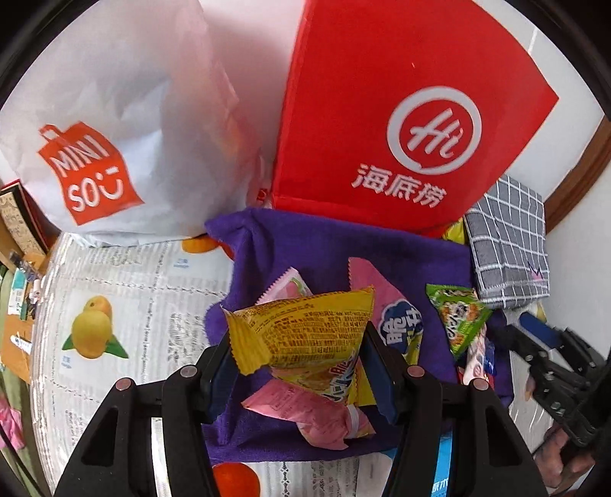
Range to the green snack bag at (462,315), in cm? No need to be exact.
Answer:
Approx. 20 cm
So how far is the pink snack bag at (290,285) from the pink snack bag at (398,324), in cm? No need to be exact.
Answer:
Approx. 9 cm
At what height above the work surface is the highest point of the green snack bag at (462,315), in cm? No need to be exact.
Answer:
Approx. 5 cm
